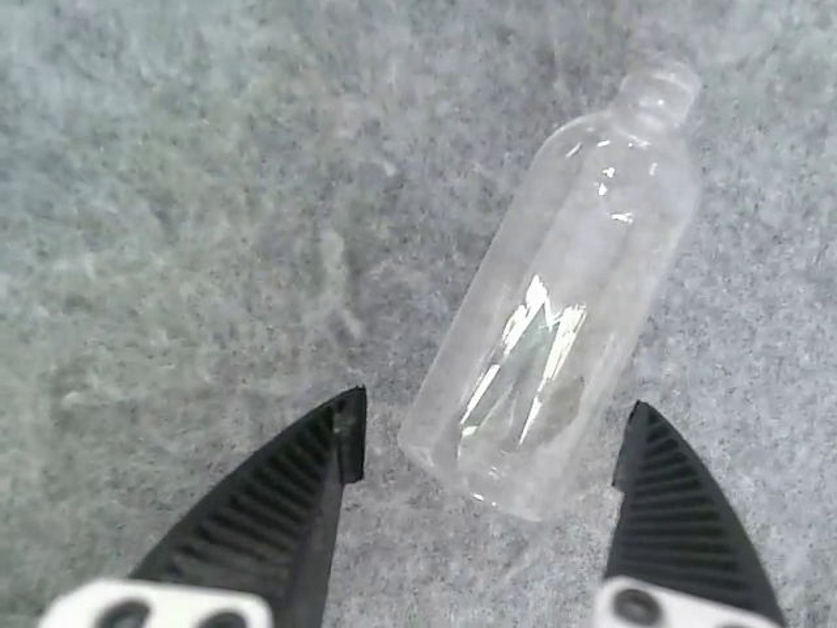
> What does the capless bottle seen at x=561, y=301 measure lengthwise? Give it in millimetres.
about 140mm
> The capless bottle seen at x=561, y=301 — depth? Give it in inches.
about 6.8in
